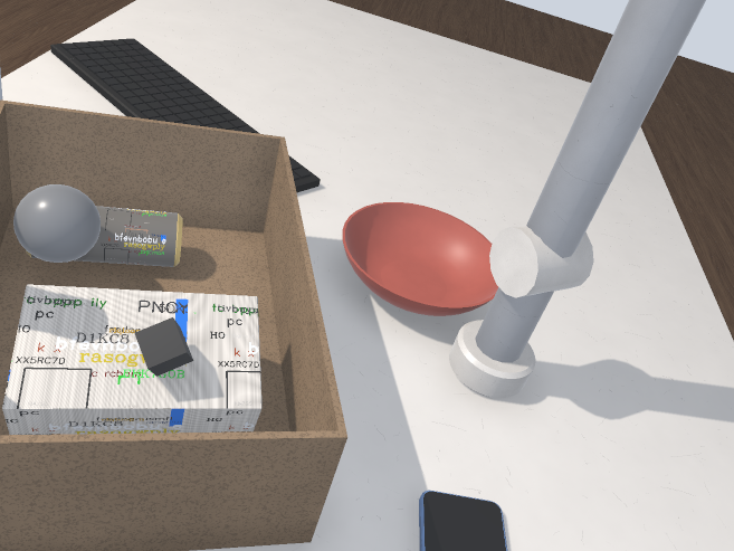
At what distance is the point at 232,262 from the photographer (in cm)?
71.5

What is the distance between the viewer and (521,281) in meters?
0.577

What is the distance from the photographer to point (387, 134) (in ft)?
3.453

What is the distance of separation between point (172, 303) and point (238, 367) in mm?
73

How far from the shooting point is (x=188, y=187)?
71.7 centimetres

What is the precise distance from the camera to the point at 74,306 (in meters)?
0.506

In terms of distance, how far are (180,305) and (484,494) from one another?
0.290 metres

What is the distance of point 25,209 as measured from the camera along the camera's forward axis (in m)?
0.563

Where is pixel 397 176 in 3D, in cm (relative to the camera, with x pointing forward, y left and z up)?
(95.7, -4.3, 14.0)

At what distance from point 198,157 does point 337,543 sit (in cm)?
40.1

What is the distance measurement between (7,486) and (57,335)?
0.126 metres

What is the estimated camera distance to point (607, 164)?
0.517 metres

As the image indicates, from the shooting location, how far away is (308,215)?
826 millimetres

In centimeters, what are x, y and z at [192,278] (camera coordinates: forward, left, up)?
(68.0, 17.2, -0.3)

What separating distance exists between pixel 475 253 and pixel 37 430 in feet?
1.606

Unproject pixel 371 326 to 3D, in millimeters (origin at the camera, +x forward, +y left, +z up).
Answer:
(694, -5, -52)

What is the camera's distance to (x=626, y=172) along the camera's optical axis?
116.9 centimetres

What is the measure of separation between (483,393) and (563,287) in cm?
13.2
